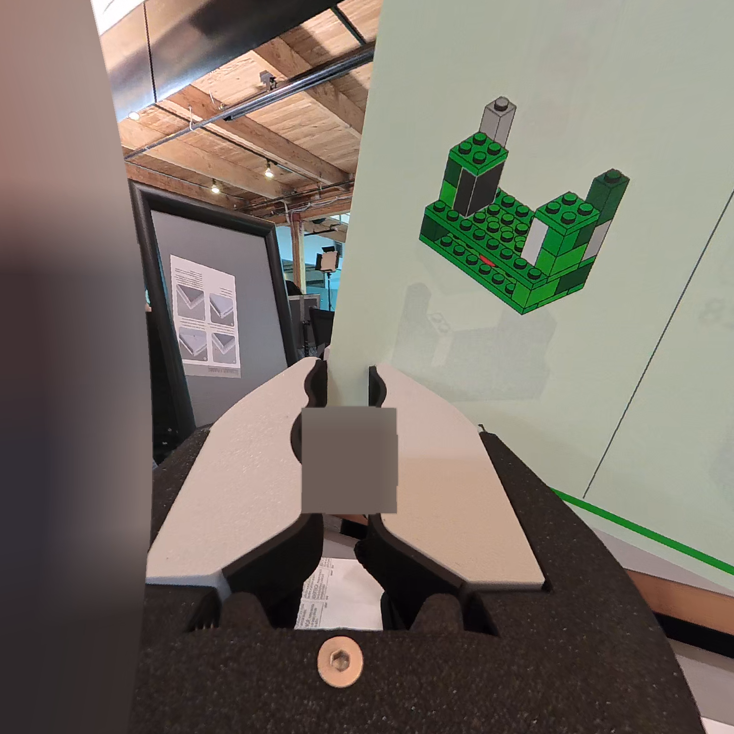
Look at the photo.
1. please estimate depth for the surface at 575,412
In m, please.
0.120 m.
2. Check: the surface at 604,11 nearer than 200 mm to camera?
Yes.
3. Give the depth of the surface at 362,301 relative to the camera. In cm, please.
13.4 cm.
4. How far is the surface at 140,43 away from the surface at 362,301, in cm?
345.8 cm.
